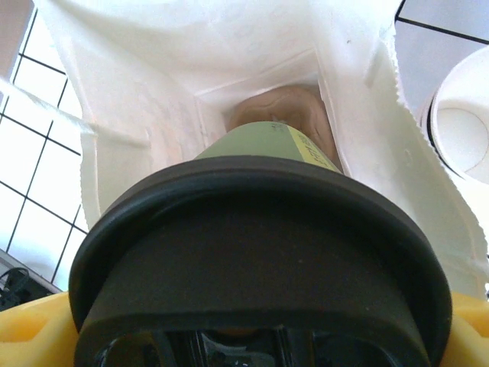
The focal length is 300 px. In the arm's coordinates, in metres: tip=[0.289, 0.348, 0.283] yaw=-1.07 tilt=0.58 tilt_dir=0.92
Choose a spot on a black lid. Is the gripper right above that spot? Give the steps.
Black lid: pixel (260, 252)
Spot straight below the gripper: (308, 228)
Gap right in the picture ≈ 0.013 m (measured in the arm's xy plane; from this camera angle, the point appears left of the landing spot)
Gap up in the picture ≈ 0.020 m (measured in the arm's xy plane; from this camera angle, the point appears below the landing spot)
Picture right, in the arm's axes = (cos(yaw), sin(yaw)) = (cos(-1.07), sin(-1.07)) = (0.480, -0.877)
Picture up, in the arm's axes = (-sin(yaw), cos(yaw)) = (0.877, 0.480)
Move = gap right × picture right + gap up × picture up = 0.013 × (0.480, -0.877) + 0.020 × (0.877, 0.480) = (0.024, -0.002) m
Target = tip + move = (0.289, 0.348) + (0.024, -0.002) = (0.313, 0.346) m
Distance to move = √(0.024² + (-0.002)²) = 0.024 m
Lined up (within 0.02 m)? 0.024 ≥ 0.02, so no
